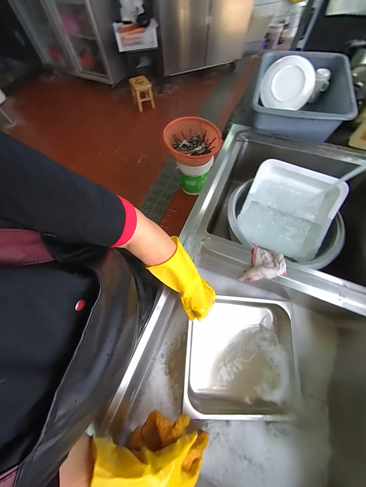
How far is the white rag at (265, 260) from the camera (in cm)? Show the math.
Opposite edges: (242, 274), (285, 274)
Physical size ≈ 12.7 cm
Size in pixels = 285 − 242 = 43 px
Focal length ≈ 170 px
Depth = focal length × physical size ÷ size in pixels = 170 × 12.7 ÷ 43 = 50.2 cm
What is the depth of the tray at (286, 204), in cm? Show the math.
Opposite edges: (248, 191), (330, 225)
Physical size ≈ 34.8 cm
Size in pixels = √((330 − 248)² + (225 − 191)²) = 89 px
Depth = focal length × physical size ÷ size in pixels = 170 × 34.8 ÷ 89 = 66.5 cm
